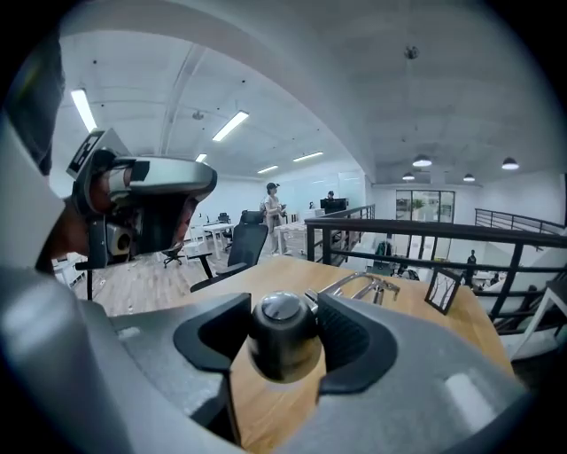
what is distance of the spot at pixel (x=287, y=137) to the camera ~4.10 meters.
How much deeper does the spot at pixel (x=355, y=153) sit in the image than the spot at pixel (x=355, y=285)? ~1.80 meters.
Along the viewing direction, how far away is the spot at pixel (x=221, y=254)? ~3.41 meters.
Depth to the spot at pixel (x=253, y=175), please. ~5.89 meters.
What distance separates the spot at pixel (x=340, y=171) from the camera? ~4.65 meters.
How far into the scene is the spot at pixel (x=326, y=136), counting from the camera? ~4.07 meters.
